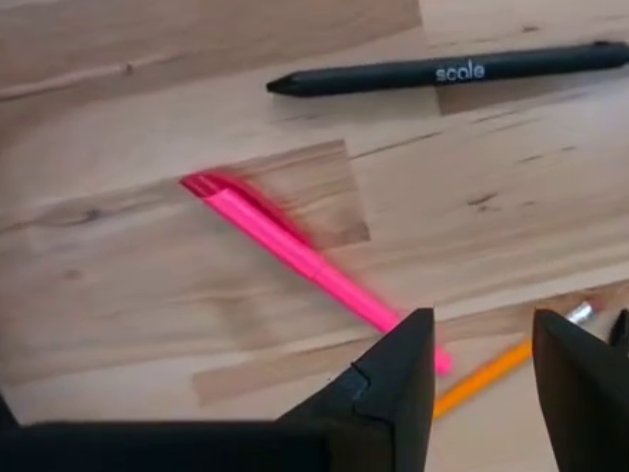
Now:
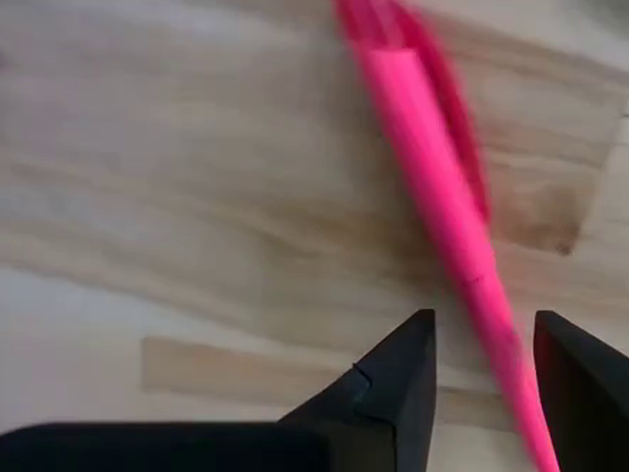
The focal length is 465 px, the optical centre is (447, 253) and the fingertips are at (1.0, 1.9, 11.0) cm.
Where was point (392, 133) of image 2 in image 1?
[240, 226]
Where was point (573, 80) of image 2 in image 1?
[313, 157]
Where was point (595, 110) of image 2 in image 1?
[333, 164]
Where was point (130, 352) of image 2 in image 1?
[187, 386]
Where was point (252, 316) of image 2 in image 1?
[233, 342]
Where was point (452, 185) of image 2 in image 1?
[278, 236]
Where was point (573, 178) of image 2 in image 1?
[345, 200]
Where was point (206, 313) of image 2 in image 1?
[210, 350]
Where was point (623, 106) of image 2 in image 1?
[346, 155]
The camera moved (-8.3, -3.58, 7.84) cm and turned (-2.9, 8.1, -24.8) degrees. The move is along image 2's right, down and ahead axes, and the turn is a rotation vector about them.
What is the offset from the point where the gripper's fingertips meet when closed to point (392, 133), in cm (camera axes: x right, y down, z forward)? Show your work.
Match in image 1: (240, 226)
Lens distortion: small
Without the rotation = (240, 226) rotated by (2.9, -8.1, 24.8) degrees = (194, 94)
Disparity in x = 194 − 392 = -198 px
Pixels from centre = 194 − 447 = -253 px
Depth = (focal length × move right − pixels from centre × move ahead) / disparity = (465 × (-8.3) − (-253) × 7.84) / (-198) = (-3859.5 − (-1983.52)) / (-198) = -1875.98 / (-198) = 9.5 cm
Right of the camera = (x − centre x) × depth / focal length = (392 − 447) × 9.5 / 465 = -1.1 cm
Down from the camera = (y − centre y) × depth / focal length = (133 − 253) × 9.5 / 465 = -2.5 cm
From the fingertips = (right, down, depth) − fingertips = (-1.1, -2.5, 9.5) − (1.0, 1.9, 11.0) = (-2.1, -4.4, -1.5) cm
Between the fingers? no
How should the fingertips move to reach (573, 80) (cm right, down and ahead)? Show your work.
Match in image 1: (313, 157)
Lens distortion: small
Without the rotation = (313, 157) rotated by (2.9, -8.1, 24.8) degrees = (300, 63)
Disparity in x = 300 − 573 = -273 px
Pixels from centre = 300 − 447 = -147 px
Depth = (focal length × move right − pixels from centre × move ahead) / disparity = (465 × (-8.3) − (-147) × 7.84) / (-273) = (-3859.5 − (-1152.48)) / (-273) = -2707.02 / (-273) = 9.9 cm
Right of the camera = (x − centre x) × depth / focal length = (573 − 447) × 9.9 / 465 = 2.7 cm
Down from the camera = (y − centre y) × depth / focal length = (80 − 253) × 9.9 / 465 = -3.7 cm
From the fingertips = (right, down, depth) − fingertips = (2.7, -3.7, 9.9) − (1.0, 1.9, 11.0) = (1.7, -5.6, -1.1) cm
Between the fingers? no
